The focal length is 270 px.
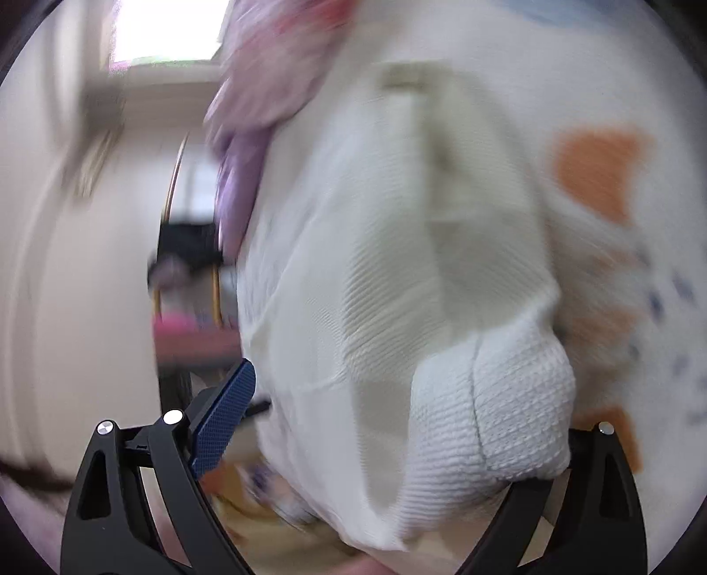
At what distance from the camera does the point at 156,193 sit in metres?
2.110

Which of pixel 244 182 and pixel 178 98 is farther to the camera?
pixel 178 98

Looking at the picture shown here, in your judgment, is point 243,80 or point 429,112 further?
point 243,80

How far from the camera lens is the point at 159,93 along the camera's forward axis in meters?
1.800

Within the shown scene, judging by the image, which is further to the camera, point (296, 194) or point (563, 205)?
point (296, 194)

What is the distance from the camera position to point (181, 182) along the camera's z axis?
7.467 feet

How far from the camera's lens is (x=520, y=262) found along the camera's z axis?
10.7 centimetres

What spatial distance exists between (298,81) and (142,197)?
2.714m

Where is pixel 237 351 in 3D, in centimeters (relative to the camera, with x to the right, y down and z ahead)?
(-75.7, 40.6, 165.0)

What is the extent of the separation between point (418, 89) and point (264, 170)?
63.1cm

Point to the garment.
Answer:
(398, 288)

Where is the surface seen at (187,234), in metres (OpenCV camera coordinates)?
(-1.296, -0.429, 1.825)

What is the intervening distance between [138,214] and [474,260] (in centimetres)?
292.6

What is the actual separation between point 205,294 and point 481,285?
6.950 ft

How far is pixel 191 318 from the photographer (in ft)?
5.938

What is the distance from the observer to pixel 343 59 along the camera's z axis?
26.3cm

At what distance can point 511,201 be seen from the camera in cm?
10.9

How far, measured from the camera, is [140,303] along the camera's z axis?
1.825 metres
